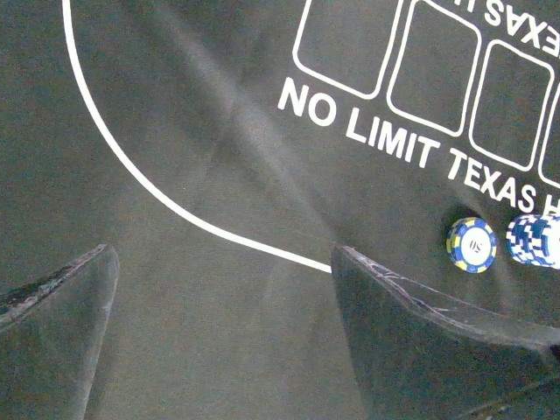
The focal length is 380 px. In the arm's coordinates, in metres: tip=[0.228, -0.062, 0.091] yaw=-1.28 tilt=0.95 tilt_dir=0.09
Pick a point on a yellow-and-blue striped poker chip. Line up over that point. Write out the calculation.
Yellow-and-blue striped poker chip: at (472, 240)
Going straight down, the gripper lands at: (184, 245)
Error right in the image ≈ 0.216 m
Error up in the image ≈ 0.001 m
Image right, in the arm's axes = (cos(yaw), sin(yaw)) = (cos(-1.28), sin(-1.28)) = (0.287, -0.958)
Image up, in the arm's axes = (-sin(yaw), cos(yaw)) = (0.958, 0.287)
Move = error right × image right + error up × image up = 0.216 × (0.287, -0.958) + 0.001 × (0.958, 0.287) = (0.063, -0.207) m
New position = tip + move = (0.228, -0.062) + (0.063, -0.207) = (0.291, -0.269) m
Length of the move = √(0.063² + (-0.207)²) = 0.216 m
Lined up already (within 0.02 m)? 0.216 ≥ 0.02, so no
